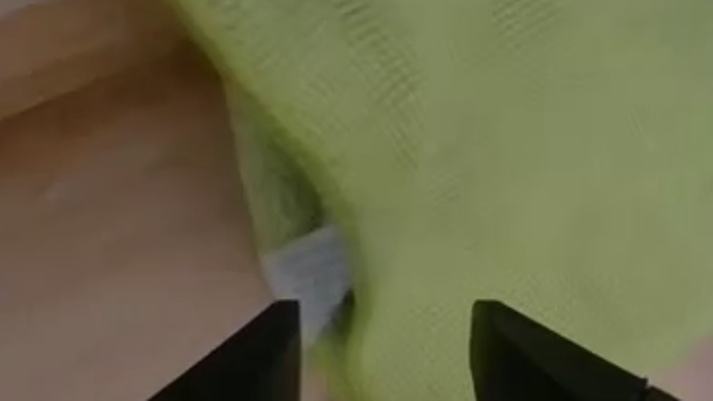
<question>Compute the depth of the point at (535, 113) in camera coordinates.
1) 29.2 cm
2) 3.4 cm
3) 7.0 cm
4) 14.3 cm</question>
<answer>4</answer>
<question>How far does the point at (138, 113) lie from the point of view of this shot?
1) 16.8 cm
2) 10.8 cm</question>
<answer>2</answer>
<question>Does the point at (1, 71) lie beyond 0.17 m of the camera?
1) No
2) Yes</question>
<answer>1</answer>
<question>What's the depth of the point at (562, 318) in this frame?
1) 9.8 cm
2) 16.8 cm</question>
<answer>2</answer>
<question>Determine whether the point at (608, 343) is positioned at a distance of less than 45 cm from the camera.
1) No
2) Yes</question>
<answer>2</answer>
